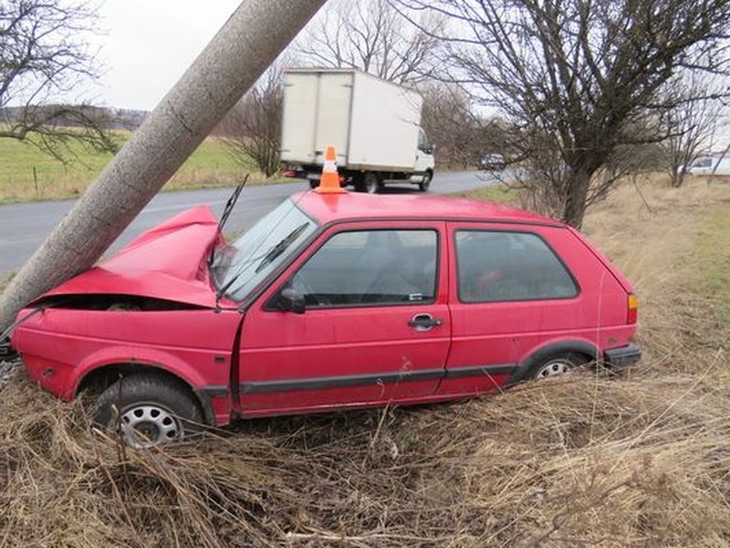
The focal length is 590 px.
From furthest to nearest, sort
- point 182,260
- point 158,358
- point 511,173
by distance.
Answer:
point 511,173 > point 182,260 > point 158,358

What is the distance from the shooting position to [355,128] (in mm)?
17862

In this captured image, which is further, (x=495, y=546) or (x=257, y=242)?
(x=257, y=242)

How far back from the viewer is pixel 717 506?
9.04ft

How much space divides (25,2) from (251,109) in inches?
437

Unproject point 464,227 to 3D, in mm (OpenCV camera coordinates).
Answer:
(608, -283, 3617)

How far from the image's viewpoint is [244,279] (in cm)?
335

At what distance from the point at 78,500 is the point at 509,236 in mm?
2759

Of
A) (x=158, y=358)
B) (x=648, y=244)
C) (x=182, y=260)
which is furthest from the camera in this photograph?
(x=648, y=244)

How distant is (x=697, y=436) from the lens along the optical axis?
10.7 feet

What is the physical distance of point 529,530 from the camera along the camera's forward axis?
8.33 feet

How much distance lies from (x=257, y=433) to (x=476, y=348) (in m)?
1.39

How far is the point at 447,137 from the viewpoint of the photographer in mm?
7282

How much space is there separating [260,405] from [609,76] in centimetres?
487

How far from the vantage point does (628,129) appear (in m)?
6.45

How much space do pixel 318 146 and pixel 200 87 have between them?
14791mm

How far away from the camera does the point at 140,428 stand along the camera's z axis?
3.12 metres

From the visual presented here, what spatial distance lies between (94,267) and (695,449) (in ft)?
12.0

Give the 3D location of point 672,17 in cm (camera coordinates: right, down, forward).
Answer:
(277, -230, 528)

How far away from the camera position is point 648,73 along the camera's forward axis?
5766 mm

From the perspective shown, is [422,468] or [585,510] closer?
[585,510]

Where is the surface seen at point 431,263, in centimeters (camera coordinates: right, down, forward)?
(39, -6, 350)

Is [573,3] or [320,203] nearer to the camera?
[320,203]
